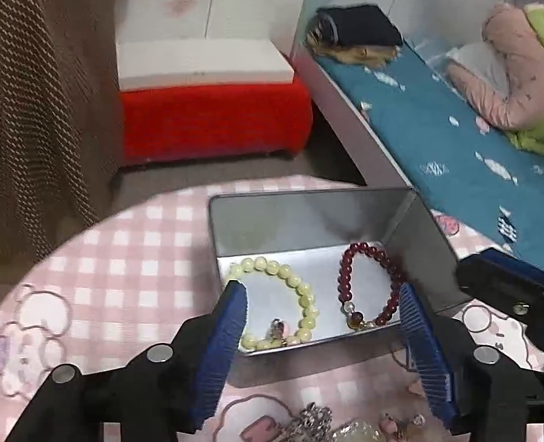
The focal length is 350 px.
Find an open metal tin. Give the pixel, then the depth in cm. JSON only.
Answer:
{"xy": [301, 211], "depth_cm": 22.5}

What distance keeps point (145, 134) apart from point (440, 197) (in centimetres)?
93.1

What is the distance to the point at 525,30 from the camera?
0.946 meters

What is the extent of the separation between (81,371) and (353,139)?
1.020 m

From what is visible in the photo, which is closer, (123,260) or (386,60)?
(123,260)

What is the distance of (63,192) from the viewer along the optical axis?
0.628 metres

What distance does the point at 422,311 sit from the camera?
0.314ft

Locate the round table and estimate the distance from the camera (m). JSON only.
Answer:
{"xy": [88, 274], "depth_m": 0.225}

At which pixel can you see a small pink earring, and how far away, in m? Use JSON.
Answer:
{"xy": [279, 327], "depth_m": 0.221}

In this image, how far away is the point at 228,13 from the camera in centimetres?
119.2

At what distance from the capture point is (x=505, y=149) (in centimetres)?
103.6

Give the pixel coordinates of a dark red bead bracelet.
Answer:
(369, 256)

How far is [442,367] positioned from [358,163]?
3.380 ft

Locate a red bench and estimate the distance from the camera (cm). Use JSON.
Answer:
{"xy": [211, 116], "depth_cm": 113.7}

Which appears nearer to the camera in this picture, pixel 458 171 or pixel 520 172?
pixel 458 171

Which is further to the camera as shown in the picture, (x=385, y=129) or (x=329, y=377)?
(x=385, y=129)

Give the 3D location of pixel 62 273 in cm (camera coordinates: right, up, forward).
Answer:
(-15.5, -4.0, 22.0)

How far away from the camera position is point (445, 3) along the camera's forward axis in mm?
1321

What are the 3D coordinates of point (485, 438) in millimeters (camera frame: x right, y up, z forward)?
(38, -43, 47)

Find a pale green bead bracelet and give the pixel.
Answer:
(293,278)

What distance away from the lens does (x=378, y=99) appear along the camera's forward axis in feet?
3.457

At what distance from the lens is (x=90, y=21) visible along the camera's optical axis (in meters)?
0.608

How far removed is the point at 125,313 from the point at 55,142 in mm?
494
